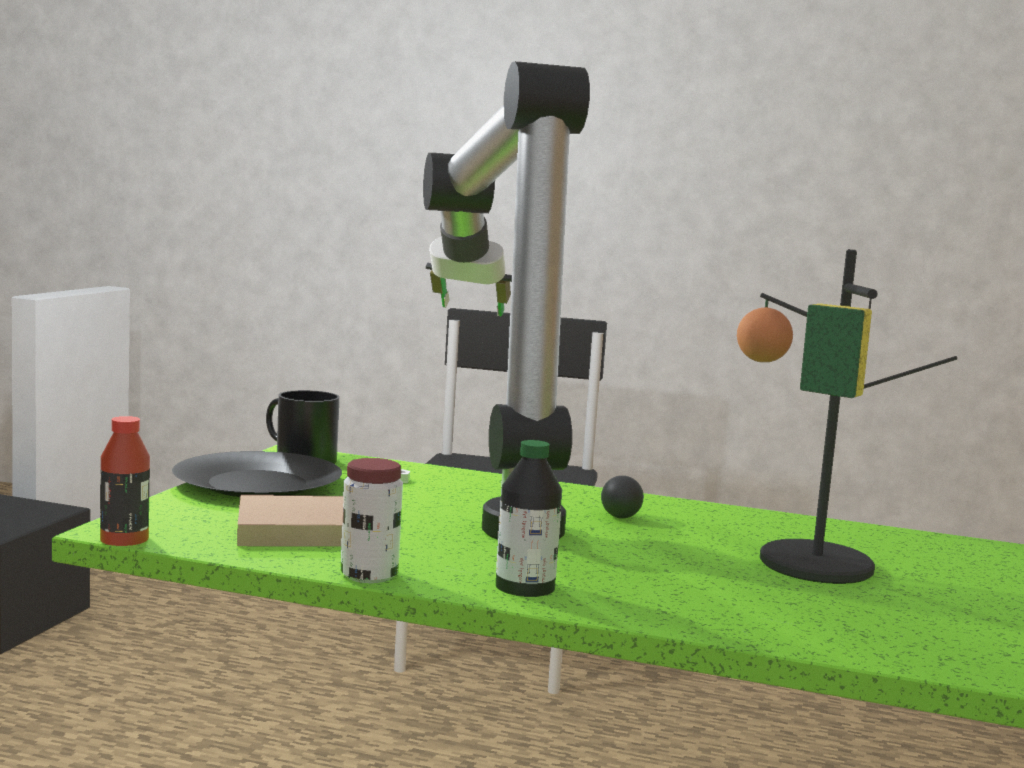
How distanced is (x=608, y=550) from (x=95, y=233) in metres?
3.157

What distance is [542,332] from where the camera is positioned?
1.421 metres

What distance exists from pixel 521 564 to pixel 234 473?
57.4cm

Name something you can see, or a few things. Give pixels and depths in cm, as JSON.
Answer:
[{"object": "bottle", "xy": [124, 485], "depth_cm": 131.8}, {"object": "plate", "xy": [257, 472], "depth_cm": 167.0}]

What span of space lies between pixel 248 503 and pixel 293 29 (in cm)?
276.9

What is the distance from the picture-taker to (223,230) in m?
4.002

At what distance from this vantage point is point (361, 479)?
1.241m

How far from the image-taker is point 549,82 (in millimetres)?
1386

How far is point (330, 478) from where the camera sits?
161.6 centimetres

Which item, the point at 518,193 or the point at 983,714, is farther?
the point at 518,193

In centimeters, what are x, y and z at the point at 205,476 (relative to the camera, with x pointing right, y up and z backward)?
(-41.8, -12.6, -162.1)

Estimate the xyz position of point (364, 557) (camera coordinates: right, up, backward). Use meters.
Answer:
(-0.155, -0.183, -1.251)

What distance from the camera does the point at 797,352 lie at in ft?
12.205

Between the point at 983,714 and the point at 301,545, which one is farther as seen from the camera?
the point at 301,545

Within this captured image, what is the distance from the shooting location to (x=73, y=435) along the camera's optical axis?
331.3cm

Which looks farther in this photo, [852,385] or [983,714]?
[852,385]

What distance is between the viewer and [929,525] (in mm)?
3728

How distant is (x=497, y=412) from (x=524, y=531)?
0.237 meters
